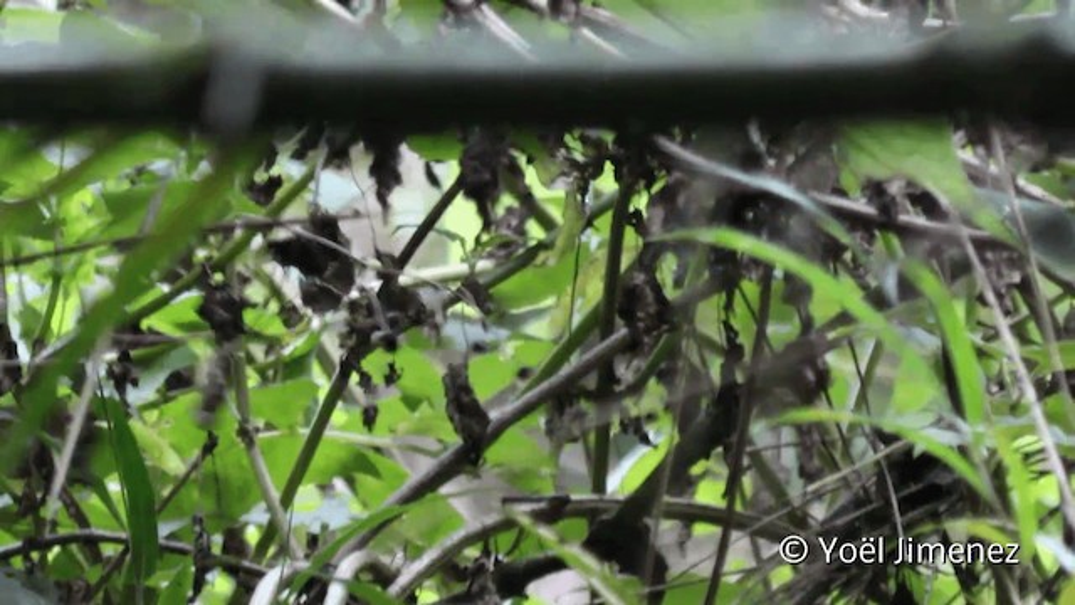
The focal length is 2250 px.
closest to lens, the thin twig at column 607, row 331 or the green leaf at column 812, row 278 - the green leaf
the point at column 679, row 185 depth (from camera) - 100.3 centimetres
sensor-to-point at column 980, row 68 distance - 54.2 centimetres
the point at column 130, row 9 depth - 111.8 centimetres
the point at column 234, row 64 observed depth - 55.5 centimetres
